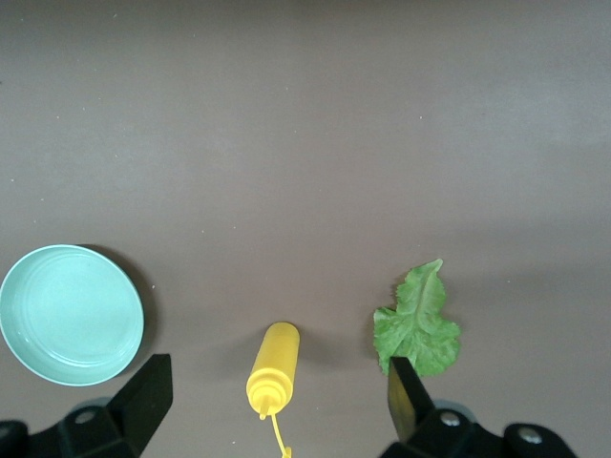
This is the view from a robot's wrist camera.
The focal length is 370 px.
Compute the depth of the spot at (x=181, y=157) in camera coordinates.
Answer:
Approximately 479mm
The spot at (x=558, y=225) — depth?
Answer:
Approximately 471mm
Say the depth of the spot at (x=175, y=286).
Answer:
Approximately 505mm
